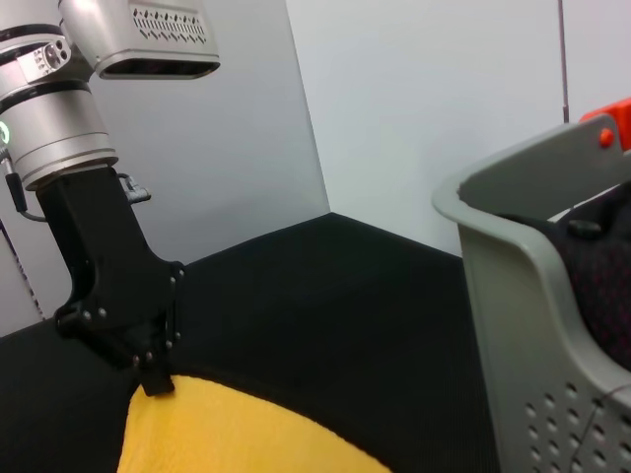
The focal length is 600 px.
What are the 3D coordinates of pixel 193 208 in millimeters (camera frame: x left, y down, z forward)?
(160, -37, 746)

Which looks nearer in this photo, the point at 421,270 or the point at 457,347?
the point at 457,347

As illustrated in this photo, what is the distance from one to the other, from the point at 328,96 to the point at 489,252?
1.856 ft

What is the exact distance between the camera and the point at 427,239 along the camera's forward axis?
0.680 metres

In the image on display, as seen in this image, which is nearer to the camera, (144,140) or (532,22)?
(532,22)

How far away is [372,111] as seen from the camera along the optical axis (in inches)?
26.62

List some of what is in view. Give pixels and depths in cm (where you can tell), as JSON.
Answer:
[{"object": "pale wall", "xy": [425, 109], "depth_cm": 59.7}, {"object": "storage box", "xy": [533, 296]}, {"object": "towel", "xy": [226, 433]}]

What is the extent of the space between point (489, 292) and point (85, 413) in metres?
0.425

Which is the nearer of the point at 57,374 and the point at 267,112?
the point at 57,374

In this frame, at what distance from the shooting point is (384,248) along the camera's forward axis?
0.715 meters

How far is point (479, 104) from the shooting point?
0.533 metres

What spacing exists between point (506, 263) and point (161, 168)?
58.0 cm

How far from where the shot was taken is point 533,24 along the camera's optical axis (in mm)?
456

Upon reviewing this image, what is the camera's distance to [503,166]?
26.7cm

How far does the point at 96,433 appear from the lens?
490 millimetres

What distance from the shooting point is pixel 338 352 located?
20.78 inches

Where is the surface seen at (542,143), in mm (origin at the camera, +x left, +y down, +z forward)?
(-102, -44, 279)

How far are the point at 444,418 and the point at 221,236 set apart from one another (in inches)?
17.05
